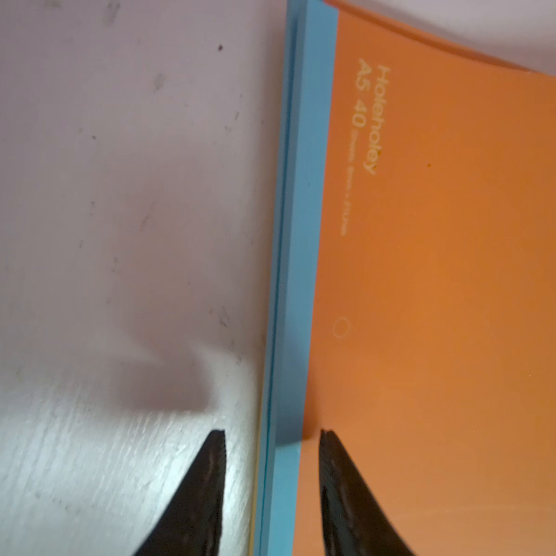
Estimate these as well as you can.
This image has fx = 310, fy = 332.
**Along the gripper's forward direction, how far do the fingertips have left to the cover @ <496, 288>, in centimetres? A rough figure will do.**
4

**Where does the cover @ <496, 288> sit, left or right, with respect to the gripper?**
right

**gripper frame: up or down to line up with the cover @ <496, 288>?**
up

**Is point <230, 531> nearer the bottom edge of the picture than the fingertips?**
yes

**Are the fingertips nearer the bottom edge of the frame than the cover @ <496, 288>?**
yes

